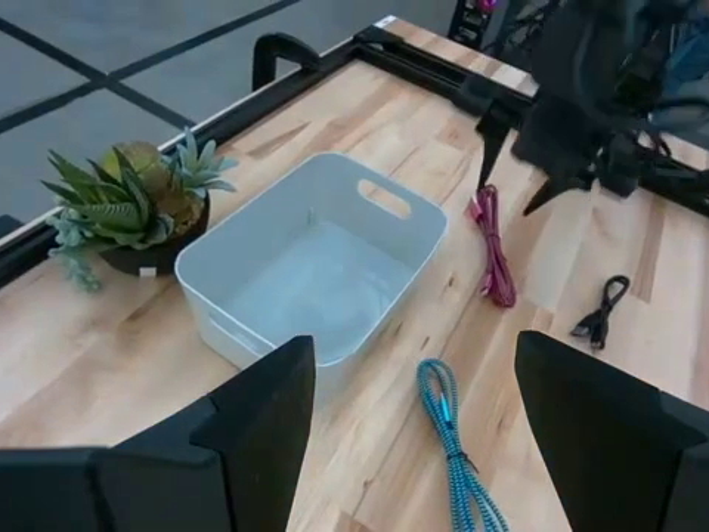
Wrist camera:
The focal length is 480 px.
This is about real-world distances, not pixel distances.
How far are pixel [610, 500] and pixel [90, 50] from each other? I'd say 2.567 m.
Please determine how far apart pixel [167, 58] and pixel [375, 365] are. My estimate is 2.230 m.
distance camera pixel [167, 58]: It's roughly 2.183 m from the lens.
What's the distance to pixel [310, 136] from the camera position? 0.588 m from the camera.
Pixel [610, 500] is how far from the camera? 0.069 m from the camera.
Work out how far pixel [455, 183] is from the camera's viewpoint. That's 0.573 m.
